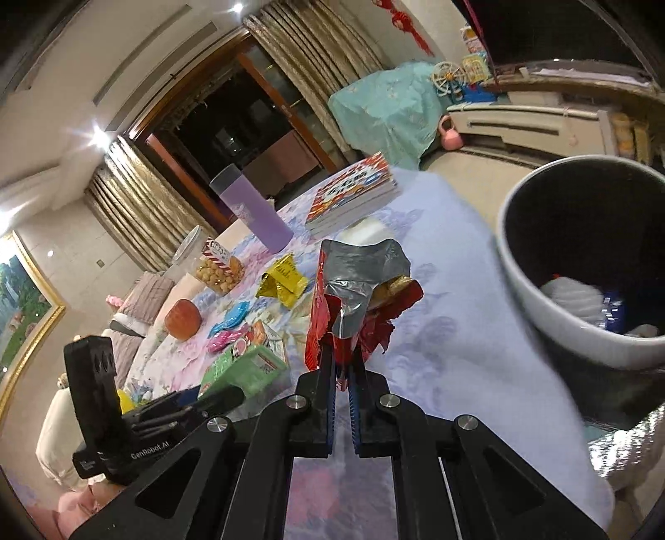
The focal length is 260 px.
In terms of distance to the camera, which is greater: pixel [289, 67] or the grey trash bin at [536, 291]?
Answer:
pixel [289, 67]
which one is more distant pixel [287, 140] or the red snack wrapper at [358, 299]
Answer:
pixel [287, 140]
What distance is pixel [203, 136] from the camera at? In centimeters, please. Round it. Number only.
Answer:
270
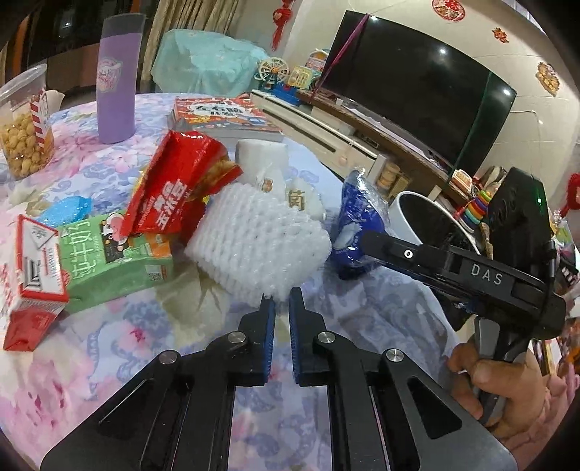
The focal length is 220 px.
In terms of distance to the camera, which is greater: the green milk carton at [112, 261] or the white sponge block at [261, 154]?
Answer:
white sponge block
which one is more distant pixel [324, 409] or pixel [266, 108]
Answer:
pixel [266, 108]
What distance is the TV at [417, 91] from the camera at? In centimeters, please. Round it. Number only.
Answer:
90
